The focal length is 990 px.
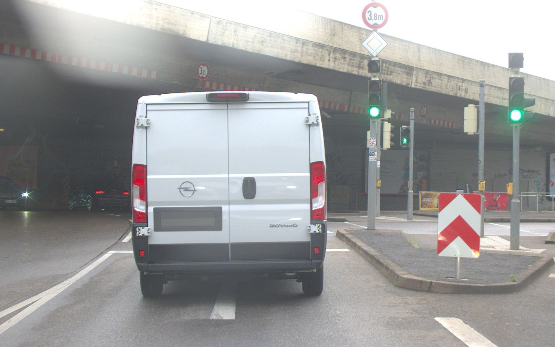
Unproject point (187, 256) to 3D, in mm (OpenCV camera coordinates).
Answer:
(-880, 856, 9850)

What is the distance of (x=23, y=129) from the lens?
5914 cm

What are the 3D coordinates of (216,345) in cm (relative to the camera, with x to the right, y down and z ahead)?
(-48, 142, 806)

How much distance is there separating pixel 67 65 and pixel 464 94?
18.2m

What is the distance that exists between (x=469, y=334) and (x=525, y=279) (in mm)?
3534

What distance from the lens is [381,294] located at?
11608mm

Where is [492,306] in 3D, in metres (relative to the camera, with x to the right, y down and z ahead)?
(2.48, 1.55, 11.31)

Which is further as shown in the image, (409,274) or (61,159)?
(61,159)

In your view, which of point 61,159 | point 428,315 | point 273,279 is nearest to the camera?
point 428,315

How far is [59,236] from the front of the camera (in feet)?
65.0

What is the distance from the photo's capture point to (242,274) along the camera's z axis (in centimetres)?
978

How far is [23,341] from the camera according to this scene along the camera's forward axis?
8.21 meters

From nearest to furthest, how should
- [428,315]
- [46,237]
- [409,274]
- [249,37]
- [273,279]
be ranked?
1. [428,315]
2. [273,279]
3. [409,274]
4. [46,237]
5. [249,37]

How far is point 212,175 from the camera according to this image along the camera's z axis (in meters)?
9.88

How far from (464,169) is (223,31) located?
30.0 meters

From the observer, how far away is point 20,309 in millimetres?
9964

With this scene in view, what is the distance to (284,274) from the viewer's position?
9709 mm

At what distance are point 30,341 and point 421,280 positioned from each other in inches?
195

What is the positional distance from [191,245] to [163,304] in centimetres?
85

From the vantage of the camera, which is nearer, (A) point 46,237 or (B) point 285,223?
(B) point 285,223

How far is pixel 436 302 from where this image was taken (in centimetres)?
1149

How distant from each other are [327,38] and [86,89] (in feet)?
30.3

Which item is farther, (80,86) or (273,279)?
(80,86)
